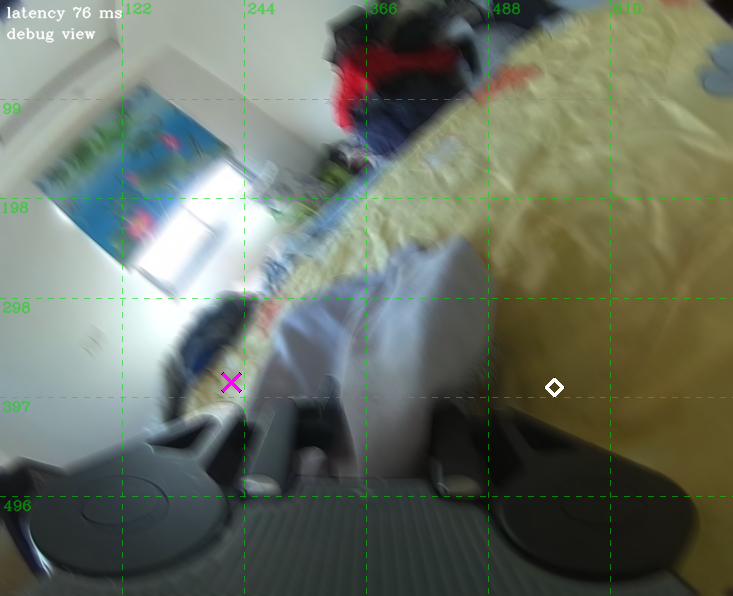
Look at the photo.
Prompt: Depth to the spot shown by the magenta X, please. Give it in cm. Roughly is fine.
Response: 57 cm

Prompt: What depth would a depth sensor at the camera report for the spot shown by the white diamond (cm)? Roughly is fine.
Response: 11 cm

